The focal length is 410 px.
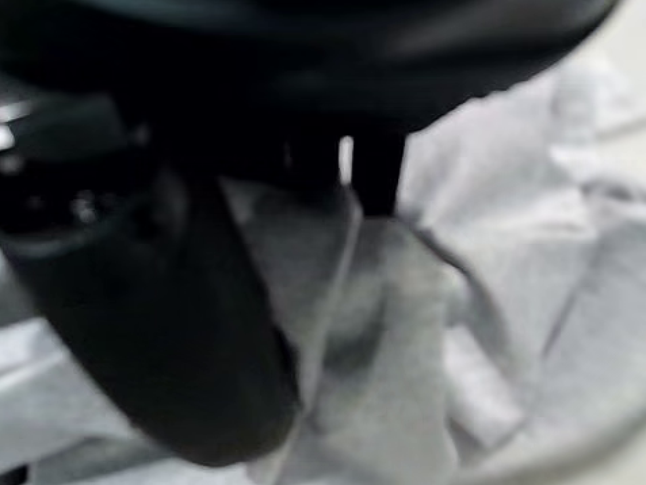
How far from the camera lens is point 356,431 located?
0.091 m

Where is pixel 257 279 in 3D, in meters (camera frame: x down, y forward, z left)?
(0.006, 0.070, 0.011)

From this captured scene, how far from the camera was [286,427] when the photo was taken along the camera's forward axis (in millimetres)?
80

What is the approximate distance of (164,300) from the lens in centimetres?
5.6

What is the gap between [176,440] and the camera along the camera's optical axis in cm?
7.0

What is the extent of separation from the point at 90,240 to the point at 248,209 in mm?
41

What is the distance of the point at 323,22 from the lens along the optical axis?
45 mm

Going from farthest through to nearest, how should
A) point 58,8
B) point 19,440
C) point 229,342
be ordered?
point 19,440, point 229,342, point 58,8

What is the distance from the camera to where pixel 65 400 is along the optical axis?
0.092 metres

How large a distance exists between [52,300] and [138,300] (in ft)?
0.034

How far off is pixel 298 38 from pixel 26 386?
0.094 metres

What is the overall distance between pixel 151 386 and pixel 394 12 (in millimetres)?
61

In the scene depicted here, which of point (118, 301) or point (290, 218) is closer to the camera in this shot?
point (118, 301)

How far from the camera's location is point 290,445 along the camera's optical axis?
92 mm

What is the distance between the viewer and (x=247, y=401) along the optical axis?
70mm

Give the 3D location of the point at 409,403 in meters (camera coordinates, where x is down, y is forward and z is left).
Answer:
(0.035, 0.090, -0.019)

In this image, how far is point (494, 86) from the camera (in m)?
0.061

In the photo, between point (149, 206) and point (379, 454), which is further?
point (379, 454)

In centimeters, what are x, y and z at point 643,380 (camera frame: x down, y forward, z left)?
(3.7, 11.6, -8.6)

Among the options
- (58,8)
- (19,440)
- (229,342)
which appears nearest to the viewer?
(58,8)

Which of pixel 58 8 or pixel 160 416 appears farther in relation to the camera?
pixel 160 416

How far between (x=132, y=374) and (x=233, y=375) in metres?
0.016

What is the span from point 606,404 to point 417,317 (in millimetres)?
67
